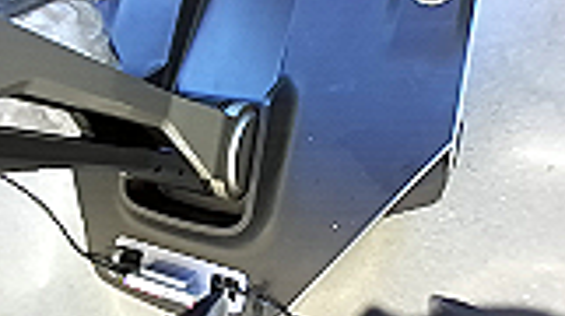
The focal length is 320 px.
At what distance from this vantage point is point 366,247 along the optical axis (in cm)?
66.2

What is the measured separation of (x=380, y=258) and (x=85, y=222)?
0.558 meters

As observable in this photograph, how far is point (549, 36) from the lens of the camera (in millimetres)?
594

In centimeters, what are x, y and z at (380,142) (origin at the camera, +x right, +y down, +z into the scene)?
(11.3, -1.8, 36.7)

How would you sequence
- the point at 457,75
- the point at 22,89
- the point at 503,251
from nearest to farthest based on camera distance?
the point at 22,89 → the point at 457,75 → the point at 503,251

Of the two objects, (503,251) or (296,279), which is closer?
(296,279)

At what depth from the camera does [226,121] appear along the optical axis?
34.5 cm

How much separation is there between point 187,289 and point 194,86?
0.978 ft

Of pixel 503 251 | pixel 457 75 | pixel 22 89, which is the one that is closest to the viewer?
pixel 22 89

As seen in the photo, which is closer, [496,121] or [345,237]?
[345,237]

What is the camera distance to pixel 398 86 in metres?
0.372

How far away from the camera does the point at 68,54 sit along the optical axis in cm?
20.6

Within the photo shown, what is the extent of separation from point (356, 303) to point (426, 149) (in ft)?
1.404

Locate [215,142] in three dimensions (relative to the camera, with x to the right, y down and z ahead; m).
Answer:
(-0.070, -0.016, 0.334)

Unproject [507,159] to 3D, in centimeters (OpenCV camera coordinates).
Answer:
(43.1, 0.3, 60.7)

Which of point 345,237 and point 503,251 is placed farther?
point 503,251

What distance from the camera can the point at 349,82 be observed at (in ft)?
1.277

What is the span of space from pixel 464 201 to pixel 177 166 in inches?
22.05

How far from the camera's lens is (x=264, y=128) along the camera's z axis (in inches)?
15.50

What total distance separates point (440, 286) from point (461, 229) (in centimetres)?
11.9

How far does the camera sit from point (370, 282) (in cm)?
65.5

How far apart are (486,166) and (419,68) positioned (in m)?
0.364

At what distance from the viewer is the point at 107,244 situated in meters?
0.524
